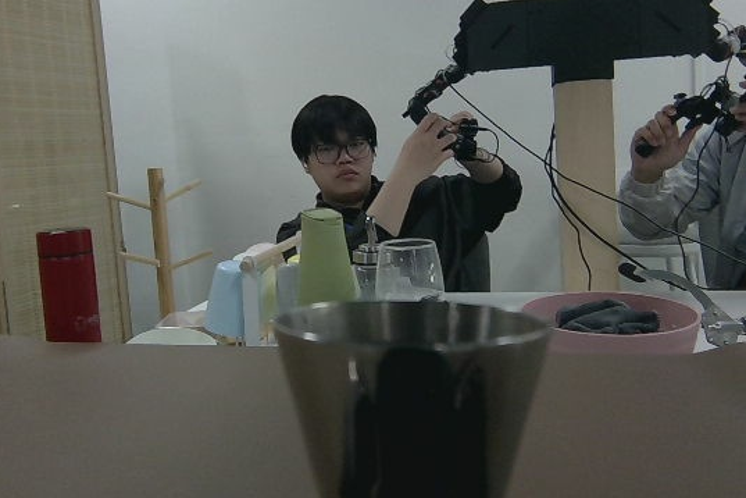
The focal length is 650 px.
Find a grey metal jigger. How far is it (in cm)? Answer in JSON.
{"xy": [411, 391], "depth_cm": 19.6}
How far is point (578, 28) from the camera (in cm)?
111.8
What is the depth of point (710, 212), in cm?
144.5
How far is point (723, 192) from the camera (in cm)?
140.3
